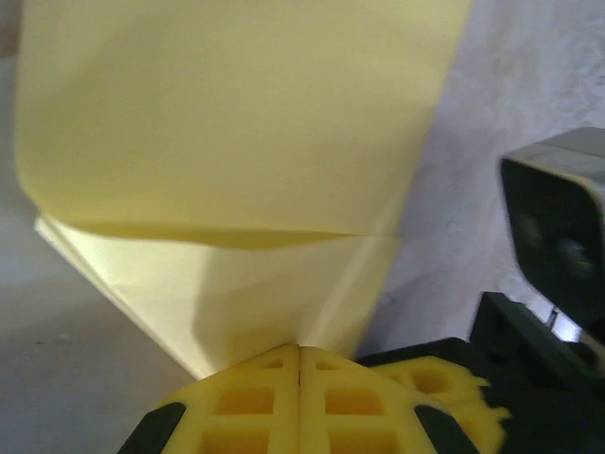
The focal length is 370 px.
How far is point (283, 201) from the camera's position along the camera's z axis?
0.085 m

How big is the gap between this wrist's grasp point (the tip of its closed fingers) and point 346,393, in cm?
2.4

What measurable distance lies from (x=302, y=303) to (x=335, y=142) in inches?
1.60

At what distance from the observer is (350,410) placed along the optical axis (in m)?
0.074

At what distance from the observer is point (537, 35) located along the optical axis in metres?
0.169

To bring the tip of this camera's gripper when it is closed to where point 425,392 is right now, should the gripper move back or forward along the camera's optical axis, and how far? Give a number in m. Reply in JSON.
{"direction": "forward", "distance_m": 0.018}

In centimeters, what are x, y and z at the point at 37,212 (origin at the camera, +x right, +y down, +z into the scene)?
(-3.7, -0.3, 5.2)

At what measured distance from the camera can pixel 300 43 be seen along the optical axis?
2.98 inches

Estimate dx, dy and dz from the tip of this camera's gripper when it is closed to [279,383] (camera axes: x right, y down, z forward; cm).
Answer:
(-0.4, -0.5, -2.2)

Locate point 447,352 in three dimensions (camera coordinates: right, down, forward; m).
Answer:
(0.048, 0.039, 0.118)

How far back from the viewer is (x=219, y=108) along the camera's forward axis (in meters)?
0.067

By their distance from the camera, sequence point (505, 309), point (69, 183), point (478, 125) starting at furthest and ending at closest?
point (478, 125) → point (505, 309) → point (69, 183)

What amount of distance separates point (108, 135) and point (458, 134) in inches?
4.94

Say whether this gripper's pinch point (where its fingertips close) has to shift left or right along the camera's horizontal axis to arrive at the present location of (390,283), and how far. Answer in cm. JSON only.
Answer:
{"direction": "right", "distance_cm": 3.4}

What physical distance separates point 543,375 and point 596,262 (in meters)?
0.043

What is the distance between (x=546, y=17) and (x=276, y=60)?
168mm

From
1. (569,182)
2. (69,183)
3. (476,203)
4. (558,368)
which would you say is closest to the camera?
(69,183)

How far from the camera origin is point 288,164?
83 mm

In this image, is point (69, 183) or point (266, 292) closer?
point (69, 183)

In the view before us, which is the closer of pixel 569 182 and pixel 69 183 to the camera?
pixel 69 183

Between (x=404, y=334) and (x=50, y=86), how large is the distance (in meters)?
0.151

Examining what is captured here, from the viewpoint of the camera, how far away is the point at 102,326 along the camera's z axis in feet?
0.209

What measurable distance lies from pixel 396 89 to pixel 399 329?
97 millimetres

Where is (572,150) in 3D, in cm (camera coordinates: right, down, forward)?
(6.6, -1.9, 8.7)

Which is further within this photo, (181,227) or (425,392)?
(425,392)

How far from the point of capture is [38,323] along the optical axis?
5.6cm

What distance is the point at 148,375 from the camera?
0.073 meters
